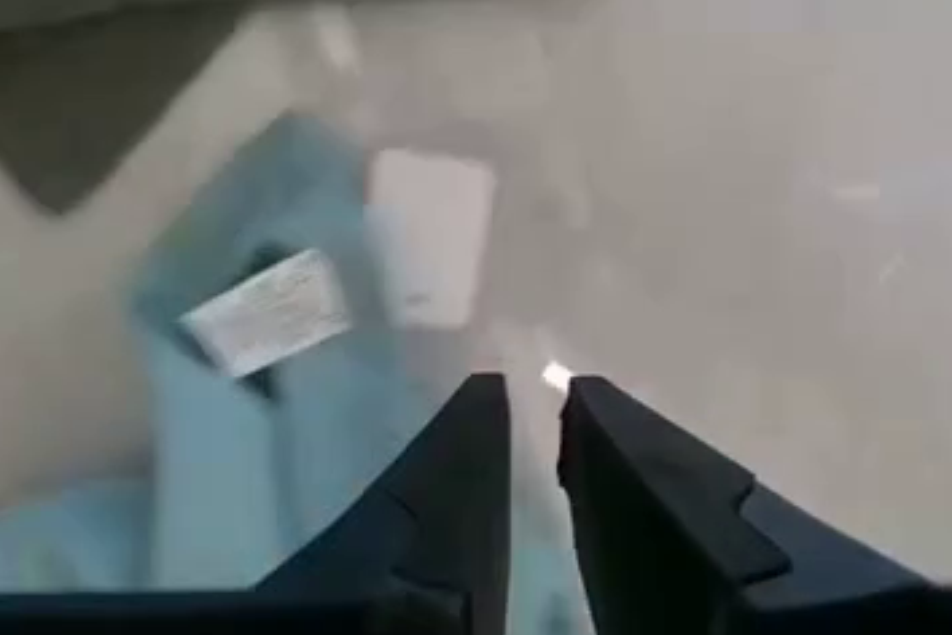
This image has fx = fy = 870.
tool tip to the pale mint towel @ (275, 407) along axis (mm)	116
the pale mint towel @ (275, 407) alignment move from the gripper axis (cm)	6.3 left, then 6.7 down
